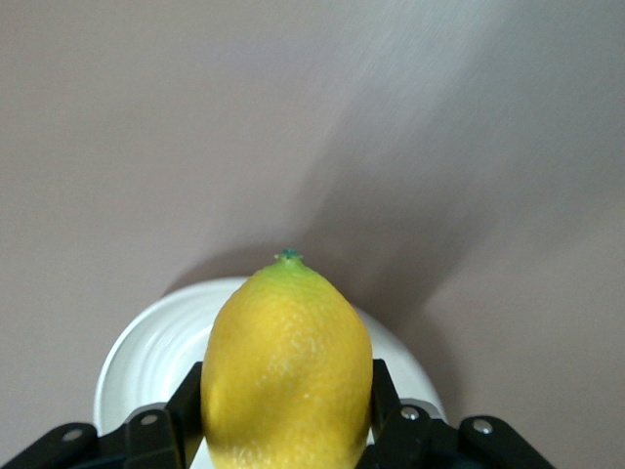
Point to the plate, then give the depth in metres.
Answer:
(137, 362), 0.209 metres

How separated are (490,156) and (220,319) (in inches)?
5.61

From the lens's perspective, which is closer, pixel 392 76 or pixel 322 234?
pixel 392 76

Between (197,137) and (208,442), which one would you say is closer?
(208,442)

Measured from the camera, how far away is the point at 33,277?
23.3 cm

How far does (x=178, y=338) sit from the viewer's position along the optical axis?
0.213 metres

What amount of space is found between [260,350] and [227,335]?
0.59 inches

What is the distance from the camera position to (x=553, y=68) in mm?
167

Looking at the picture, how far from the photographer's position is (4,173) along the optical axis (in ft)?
0.725

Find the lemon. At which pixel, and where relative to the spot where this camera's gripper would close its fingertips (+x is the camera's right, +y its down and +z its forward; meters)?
[289,362], offset (0.003, -0.023, -0.054)

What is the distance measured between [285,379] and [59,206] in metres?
0.190

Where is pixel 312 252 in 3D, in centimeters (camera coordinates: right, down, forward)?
(-0.2, 0.9, 20.3)

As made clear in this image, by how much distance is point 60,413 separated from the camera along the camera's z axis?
0.252 metres

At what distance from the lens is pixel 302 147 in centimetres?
19.2

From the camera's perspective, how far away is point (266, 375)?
10.9 cm

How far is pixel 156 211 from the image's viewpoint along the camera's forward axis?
21.1cm

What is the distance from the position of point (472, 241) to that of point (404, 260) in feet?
0.113

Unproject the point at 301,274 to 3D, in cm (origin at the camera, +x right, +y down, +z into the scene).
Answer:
(-0.5, 1.3, 13.3)

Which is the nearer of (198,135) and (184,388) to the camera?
(184,388)
